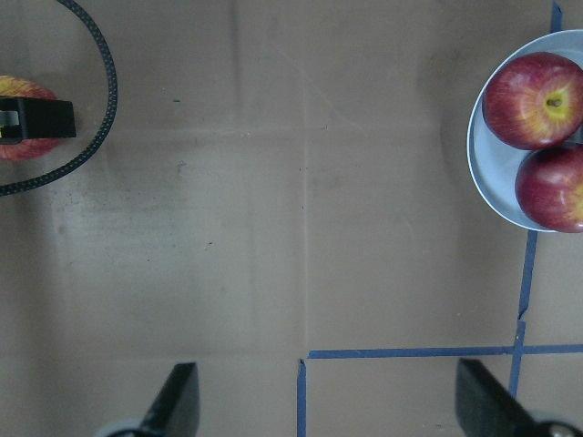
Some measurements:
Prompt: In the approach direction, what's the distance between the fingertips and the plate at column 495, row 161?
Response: 0.256m

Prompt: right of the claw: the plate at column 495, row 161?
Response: yes

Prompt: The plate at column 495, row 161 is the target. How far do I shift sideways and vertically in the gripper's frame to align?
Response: right 0.182m and up 0.090m

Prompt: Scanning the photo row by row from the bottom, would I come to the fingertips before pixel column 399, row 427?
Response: no

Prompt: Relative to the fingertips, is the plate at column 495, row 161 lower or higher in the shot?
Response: higher

